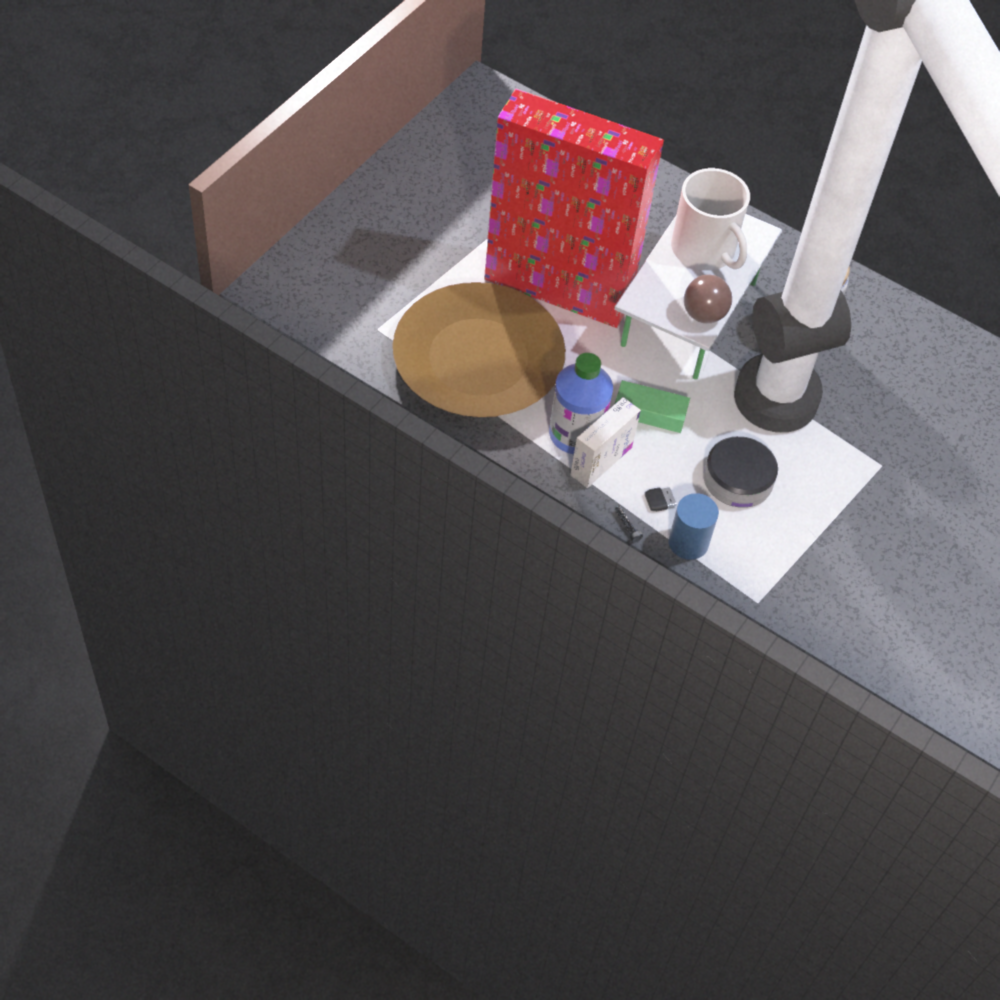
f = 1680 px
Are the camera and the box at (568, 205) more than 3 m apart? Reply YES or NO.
NO
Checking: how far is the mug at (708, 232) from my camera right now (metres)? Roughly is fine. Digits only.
2.0
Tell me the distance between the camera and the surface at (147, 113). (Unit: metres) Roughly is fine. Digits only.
3.3
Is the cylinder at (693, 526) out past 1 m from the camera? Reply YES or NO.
YES
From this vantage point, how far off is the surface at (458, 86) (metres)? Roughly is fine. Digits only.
2.4
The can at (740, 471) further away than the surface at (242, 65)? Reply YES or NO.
NO
